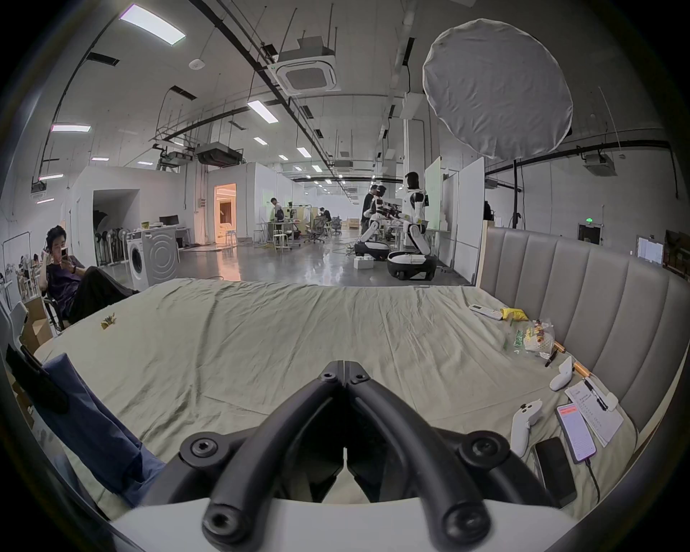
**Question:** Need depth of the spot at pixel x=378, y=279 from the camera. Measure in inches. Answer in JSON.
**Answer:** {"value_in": 115.2}

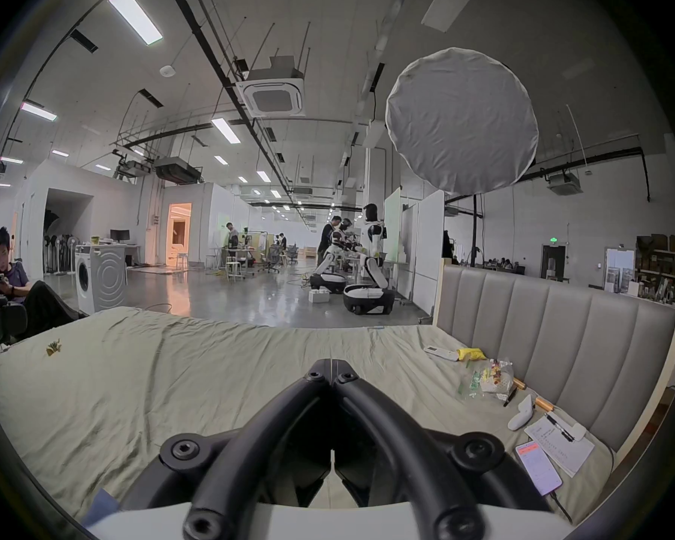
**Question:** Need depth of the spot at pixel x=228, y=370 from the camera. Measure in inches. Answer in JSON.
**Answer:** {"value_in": 22.3}

